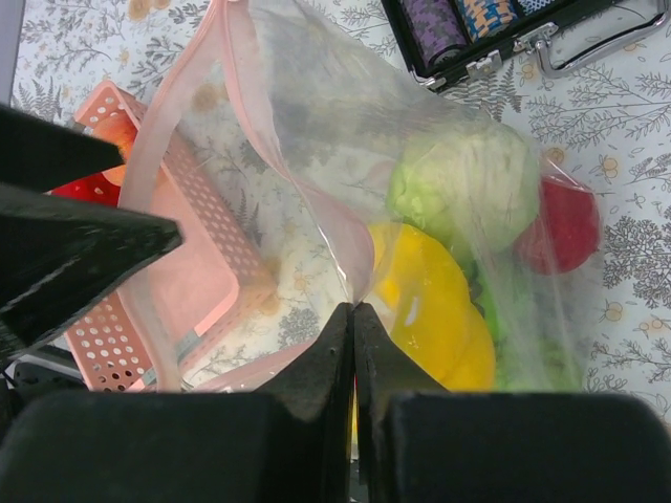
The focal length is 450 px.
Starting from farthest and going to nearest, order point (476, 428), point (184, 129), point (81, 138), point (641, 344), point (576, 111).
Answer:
point (184, 129)
point (576, 111)
point (641, 344)
point (81, 138)
point (476, 428)

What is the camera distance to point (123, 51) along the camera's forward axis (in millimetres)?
609

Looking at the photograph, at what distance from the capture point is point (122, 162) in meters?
0.279

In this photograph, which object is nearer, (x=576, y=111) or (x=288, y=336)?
(x=576, y=111)

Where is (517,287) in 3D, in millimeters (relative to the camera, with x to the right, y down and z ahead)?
(149, 30, 363)

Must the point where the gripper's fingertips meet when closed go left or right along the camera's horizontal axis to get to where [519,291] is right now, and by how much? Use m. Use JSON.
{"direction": "right", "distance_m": 0.144}

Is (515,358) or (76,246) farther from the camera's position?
(515,358)

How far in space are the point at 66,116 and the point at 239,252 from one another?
38.9 centimetres

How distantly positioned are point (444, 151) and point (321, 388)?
22.9cm

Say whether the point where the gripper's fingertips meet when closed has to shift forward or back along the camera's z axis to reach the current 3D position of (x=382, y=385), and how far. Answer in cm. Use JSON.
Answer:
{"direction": "back", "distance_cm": 6.8}

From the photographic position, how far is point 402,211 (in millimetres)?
281

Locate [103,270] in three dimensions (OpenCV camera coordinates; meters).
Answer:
(-0.099, 0.008, 0.198)

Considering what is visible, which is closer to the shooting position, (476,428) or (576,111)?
(476,428)

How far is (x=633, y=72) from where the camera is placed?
0.352 metres

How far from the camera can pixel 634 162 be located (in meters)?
0.347

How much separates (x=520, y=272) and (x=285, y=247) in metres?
0.235

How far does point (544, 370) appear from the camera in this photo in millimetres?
361

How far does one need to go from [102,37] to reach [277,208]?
15.00 inches

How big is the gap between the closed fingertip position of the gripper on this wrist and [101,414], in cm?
11.8

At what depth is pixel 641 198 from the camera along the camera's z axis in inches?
13.53

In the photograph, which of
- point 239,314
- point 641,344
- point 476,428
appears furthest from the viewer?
point 239,314

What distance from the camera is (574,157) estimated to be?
1.203 feet

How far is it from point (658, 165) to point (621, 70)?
0.275 feet

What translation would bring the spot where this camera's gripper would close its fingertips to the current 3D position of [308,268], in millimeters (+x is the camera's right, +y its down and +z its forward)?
(-33, -2, 316)

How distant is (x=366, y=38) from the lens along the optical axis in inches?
18.01

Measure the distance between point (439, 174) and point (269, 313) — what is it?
26.6 cm

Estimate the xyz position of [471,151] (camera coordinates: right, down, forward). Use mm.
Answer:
(85, -63, 281)
